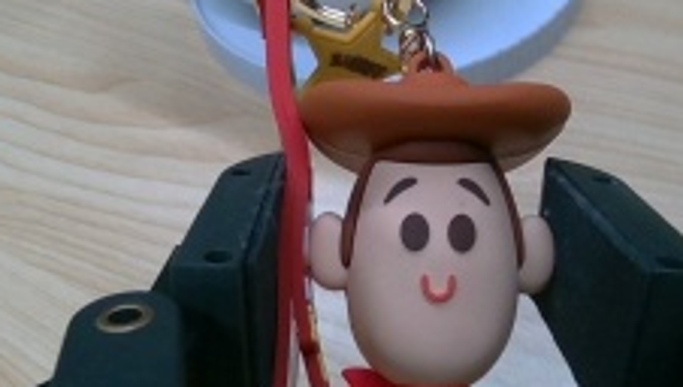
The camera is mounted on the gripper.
Pixel column 566, row 249 is at a depth of 3.6 inches.
The small cowboy keychain at column 430, row 279 is at a depth of 3.3 inches.
Pixel column 43, row 276 is at a depth of 8.5 inches.
Pixel column 587, row 258 is at a depth of 3.4 inches.
Pixel column 255, row 282 is at a depth of 3.0 inches.
Pixel column 524, row 125 is at a depth of 3.4 inches.
